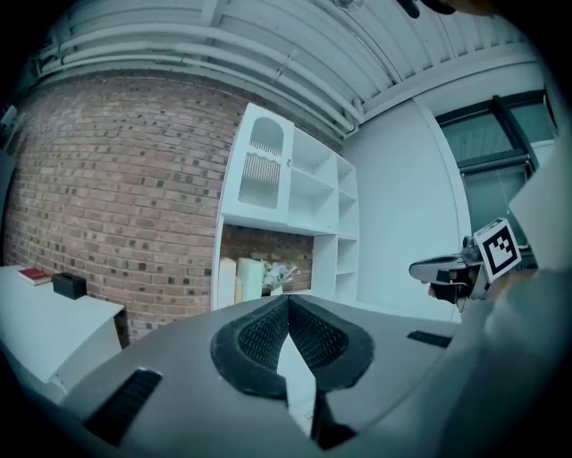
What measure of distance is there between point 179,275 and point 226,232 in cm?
37.1

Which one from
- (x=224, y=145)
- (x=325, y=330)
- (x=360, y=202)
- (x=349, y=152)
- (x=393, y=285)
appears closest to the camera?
(x=325, y=330)

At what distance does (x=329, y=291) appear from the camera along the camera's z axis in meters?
0.838

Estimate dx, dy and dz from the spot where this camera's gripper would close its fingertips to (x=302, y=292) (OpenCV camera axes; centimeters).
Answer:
(10.7, 43.3, 85.8)

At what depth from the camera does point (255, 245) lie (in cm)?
86.7

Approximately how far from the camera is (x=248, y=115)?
0.569 m

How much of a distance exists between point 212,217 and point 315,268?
0.792 metres

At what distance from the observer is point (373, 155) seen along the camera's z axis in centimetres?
124.0

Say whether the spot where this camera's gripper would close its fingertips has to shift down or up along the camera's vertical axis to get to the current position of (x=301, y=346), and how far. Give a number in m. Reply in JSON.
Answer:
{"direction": "down", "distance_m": 0.036}

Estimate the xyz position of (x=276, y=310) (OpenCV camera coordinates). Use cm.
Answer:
(-0.8, 6.0, 8.9)

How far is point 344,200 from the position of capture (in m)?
1.085

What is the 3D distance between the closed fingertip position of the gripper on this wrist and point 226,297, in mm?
472

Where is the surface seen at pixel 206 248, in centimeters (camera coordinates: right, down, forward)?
(-46.7, 11.5, 70.3)

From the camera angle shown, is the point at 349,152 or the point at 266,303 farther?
the point at 349,152

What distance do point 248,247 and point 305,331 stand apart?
80.5cm

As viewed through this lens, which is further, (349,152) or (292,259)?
(349,152)

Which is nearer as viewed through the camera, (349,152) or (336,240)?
(336,240)

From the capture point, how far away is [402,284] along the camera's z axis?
2.881 ft

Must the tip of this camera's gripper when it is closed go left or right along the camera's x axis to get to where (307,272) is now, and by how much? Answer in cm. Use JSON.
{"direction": "right", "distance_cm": 16.3}

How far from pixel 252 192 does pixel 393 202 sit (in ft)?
4.016

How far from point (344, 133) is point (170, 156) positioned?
1.757 meters

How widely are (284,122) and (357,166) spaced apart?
3.632 feet

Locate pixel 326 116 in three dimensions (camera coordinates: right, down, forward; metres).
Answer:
(0.460, -1.310, 1.290)

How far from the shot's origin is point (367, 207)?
4.130 ft

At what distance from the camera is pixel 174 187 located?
62.5 centimetres

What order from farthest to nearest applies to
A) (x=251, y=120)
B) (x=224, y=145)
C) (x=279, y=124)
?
(x=224, y=145) → (x=279, y=124) → (x=251, y=120)

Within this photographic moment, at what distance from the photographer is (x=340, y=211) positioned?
1.142 m
